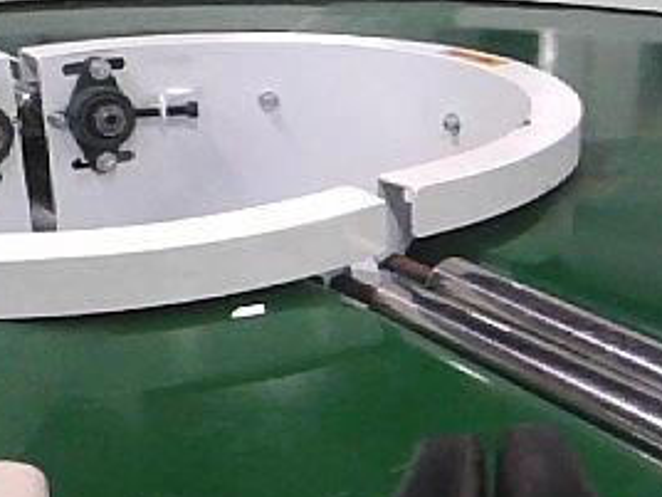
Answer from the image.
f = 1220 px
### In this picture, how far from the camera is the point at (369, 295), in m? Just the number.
0.675

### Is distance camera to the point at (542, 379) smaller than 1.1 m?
Yes

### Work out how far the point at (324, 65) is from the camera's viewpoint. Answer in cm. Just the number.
115.1

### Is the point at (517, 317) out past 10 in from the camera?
Yes

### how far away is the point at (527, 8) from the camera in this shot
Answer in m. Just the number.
1.560

